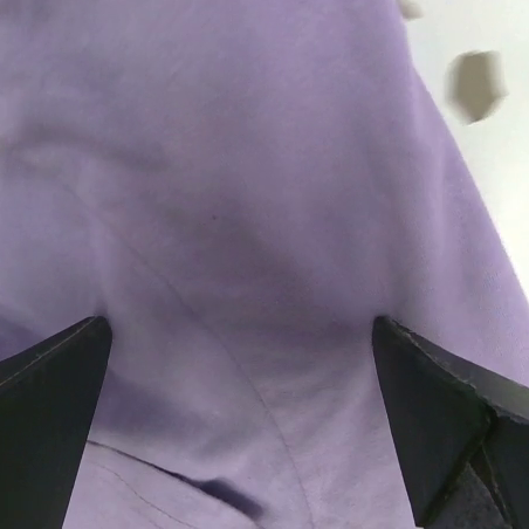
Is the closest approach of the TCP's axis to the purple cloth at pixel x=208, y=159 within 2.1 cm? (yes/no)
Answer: No.
